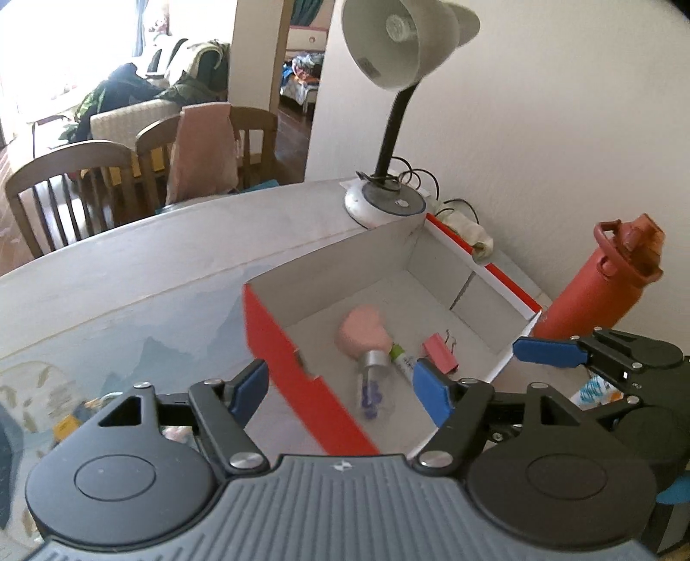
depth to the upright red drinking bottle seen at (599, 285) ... 317 mm.
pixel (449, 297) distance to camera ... 454 mm.
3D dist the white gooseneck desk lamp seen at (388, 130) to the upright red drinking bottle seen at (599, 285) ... 426 mm.
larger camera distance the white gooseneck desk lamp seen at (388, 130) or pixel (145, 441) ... The white gooseneck desk lamp seen at (388, 130).
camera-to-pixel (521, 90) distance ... 479 mm.
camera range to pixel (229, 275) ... 432 mm.
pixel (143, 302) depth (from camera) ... 372 mm.
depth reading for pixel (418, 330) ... 425 mm.
